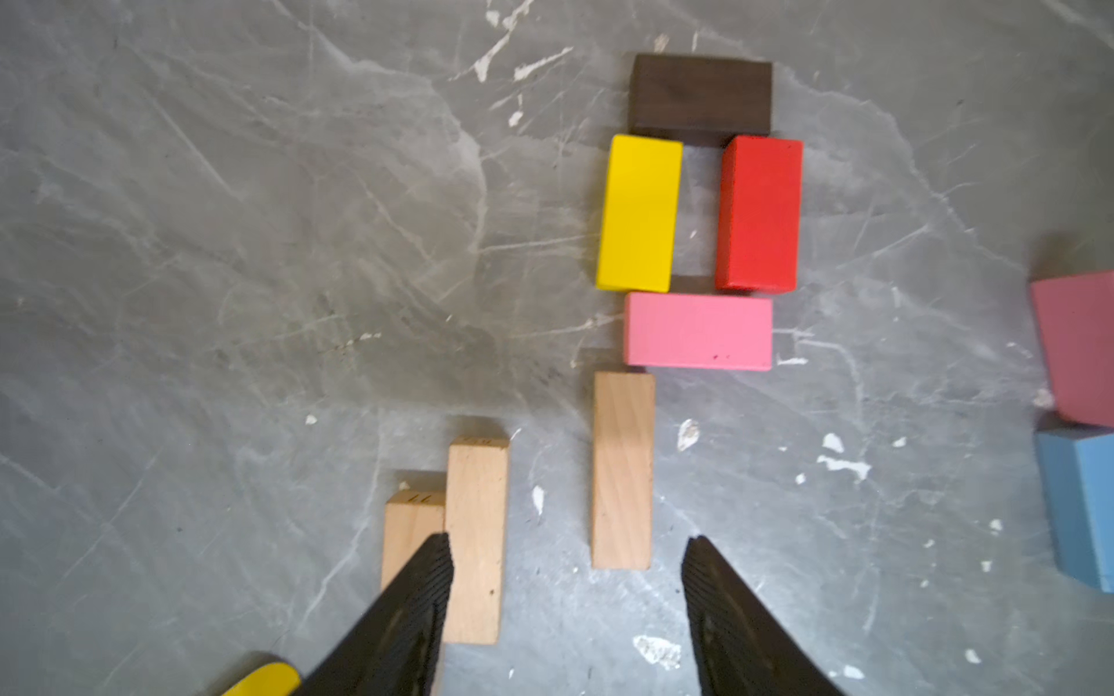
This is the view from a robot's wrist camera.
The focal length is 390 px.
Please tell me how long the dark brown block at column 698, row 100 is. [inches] About 2.4 inches.
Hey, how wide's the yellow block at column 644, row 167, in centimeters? Best guess: 3.0 centimeters.
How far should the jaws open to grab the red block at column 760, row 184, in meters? Just about 0.032 meters.
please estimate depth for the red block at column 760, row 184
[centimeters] 16.6 centimeters from the camera.
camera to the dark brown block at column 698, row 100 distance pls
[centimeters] It's about 16.7 centimeters away.
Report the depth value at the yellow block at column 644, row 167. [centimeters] Approximately 16.5 centimeters.
